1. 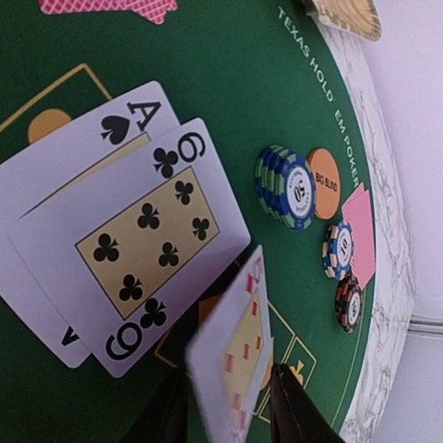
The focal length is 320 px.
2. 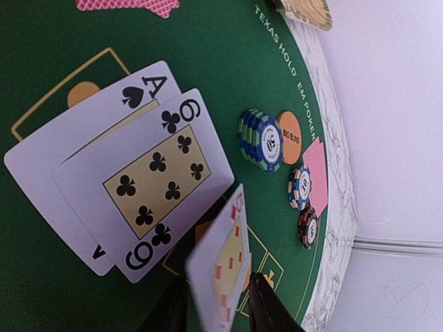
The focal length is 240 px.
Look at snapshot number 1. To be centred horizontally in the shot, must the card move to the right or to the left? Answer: Right
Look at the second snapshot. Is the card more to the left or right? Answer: Left
